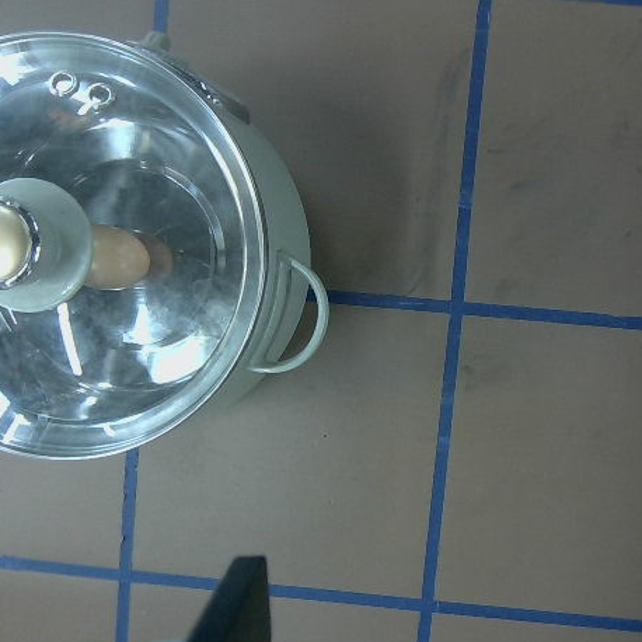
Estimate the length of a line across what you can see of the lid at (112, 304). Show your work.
True size ≈ 22.9 cm
Endpoints: (112, 41), (112, 452)
Size in the image = 452 − 41 = 411 px
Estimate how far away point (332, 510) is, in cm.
50.8
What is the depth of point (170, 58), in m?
0.379
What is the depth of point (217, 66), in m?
0.484
